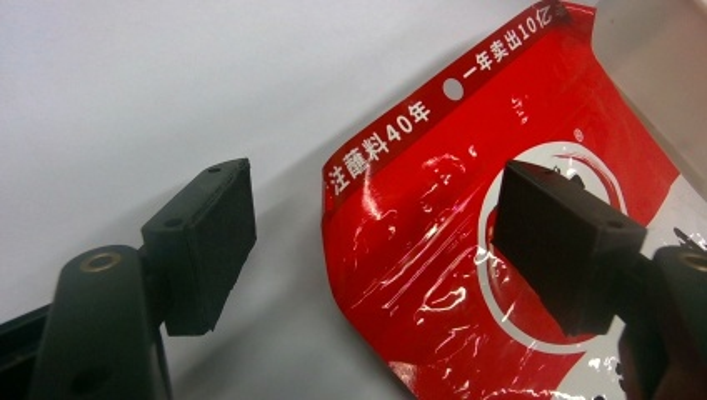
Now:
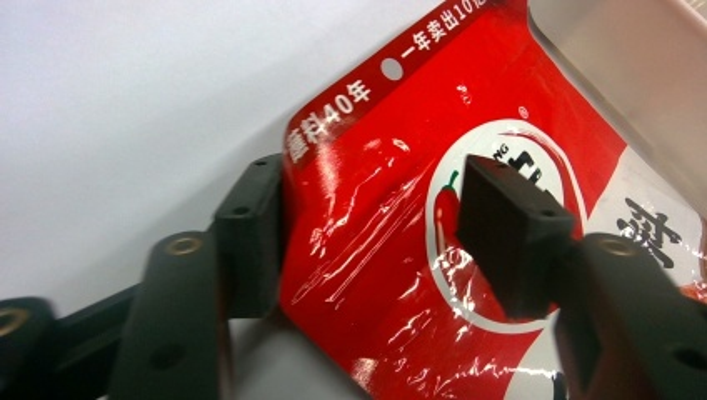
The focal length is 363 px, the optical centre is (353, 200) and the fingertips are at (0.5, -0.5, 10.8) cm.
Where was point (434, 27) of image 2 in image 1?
[497, 47]
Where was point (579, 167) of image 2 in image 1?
[629, 193]
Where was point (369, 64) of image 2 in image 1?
[430, 85]
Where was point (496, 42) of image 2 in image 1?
[557, 62]
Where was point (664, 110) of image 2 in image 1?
out of view
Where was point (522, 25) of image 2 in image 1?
[585, 46]
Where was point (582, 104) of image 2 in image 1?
[638, 128]
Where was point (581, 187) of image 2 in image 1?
[629, 214]
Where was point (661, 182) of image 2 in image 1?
out of view
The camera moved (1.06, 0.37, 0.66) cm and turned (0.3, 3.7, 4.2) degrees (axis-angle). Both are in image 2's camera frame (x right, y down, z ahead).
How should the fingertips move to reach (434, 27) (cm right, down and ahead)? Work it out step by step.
Match in image 1: (497, 47)
Lens distortion: small
With the camera's turn undone = (497, 47) rotated by (-0.3, -3.7, -4.2) degrees = (459, 44)
Shift in x = 459 - 434 = 25 px
Pixels from centre = 459 - 353 = 106 px
Depth = (focal length * move right - pixels from centre * move ahead) / shift = (363 * 1.06 - 106 * 0.66) / 25 = (384.78 - 69.96) / 25 = 314.82 / 25 = 12.6 cm
Right of the camera = (x - centre x) * depth / focal length = (434 - 353) * 12.6 / 363 = 2.8 cm
Down from the camera = (y - centre y) * depth / focal length = (27 - 200) * 12.6 / 363 = -6.0 cm
Offset = (right, down, depth) - fingertips = (2.8, -6.0, 12.6) - (0.5, -0.5, 10.8) = (2.3, -5.5, 1.8) cm
Between the fingers? no
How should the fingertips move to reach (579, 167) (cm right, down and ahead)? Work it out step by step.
Match in image 1: (629, 193)
Lens distortion: small, but there's too little parallax to triangulate reliably
Depth by eye: about 14.8 cm
Right of the camera = (x - centre x) * depth / focal length = (579 - 353) * 14.8 / 363 = 9.2 cm
Down from the camera = (y - centre y) * depth / focal length = (167 - 200) * 14.8 / 363 = -1.3 cm
Offset = (right, down, depth) - fingertips = (9.2, -1.3, 14.8) - (0.5, -0.5, 10.8) = (8.7, -0.8, 4.0) cm
Between the fingers? no
